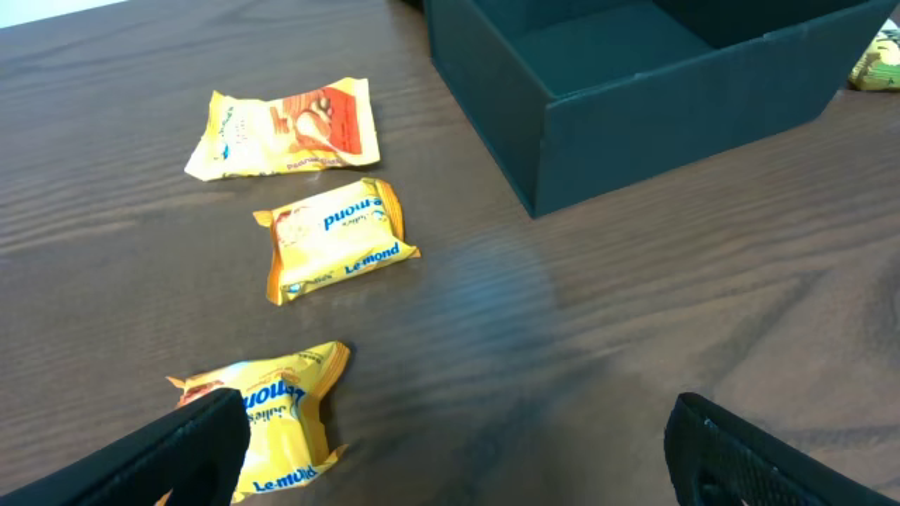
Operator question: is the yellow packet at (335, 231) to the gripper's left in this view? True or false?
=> True
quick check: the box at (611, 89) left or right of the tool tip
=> right
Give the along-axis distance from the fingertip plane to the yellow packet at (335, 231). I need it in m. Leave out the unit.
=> 0.149
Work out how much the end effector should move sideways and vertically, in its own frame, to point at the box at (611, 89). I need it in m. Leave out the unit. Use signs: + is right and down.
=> [0.071, -0.049]
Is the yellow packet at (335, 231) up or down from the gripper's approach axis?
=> down
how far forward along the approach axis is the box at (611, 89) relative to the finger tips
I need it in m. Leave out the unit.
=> 0.144
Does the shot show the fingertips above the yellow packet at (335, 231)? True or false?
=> False
